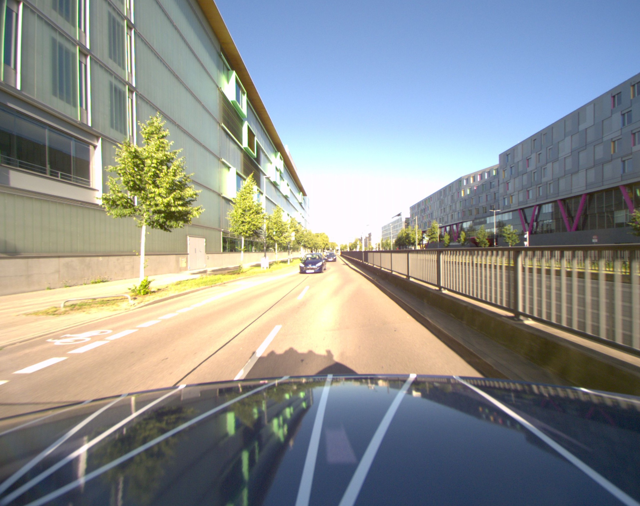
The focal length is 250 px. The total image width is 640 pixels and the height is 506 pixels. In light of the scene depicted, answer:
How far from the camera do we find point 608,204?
40.3m

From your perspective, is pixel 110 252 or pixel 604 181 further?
pixel 604 181

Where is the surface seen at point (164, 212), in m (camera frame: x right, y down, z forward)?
(-5.83, -1.50, 9.51)

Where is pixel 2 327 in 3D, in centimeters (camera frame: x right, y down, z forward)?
(-756, 176, 622)

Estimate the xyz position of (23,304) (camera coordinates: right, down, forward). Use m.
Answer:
(-9.65, 1.67, 8.46)

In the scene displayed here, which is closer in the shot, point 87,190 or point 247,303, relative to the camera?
point 247,303

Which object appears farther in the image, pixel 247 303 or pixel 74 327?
pixel 247 303

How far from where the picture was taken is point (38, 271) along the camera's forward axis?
9998 mm

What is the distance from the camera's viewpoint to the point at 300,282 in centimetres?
1365

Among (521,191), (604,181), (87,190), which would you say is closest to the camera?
(87,190)

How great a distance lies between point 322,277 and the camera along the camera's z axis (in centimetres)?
1614

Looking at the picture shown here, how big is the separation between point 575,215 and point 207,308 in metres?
64.9

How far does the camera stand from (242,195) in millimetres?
18149

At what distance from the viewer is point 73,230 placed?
11.4 metres

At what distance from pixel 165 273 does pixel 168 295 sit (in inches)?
319

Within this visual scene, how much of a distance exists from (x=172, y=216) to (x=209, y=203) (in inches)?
541

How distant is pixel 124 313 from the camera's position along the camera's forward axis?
7707 millimetres

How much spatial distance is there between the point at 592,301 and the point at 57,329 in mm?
17350

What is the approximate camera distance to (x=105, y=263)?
1274cm

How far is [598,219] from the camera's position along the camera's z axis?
137 ft

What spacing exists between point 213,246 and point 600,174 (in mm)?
62132

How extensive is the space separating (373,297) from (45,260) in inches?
510

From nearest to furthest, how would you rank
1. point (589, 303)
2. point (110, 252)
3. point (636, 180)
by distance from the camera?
1. point (589, 303)
2. point (110, 252)
3. point (636, 180)
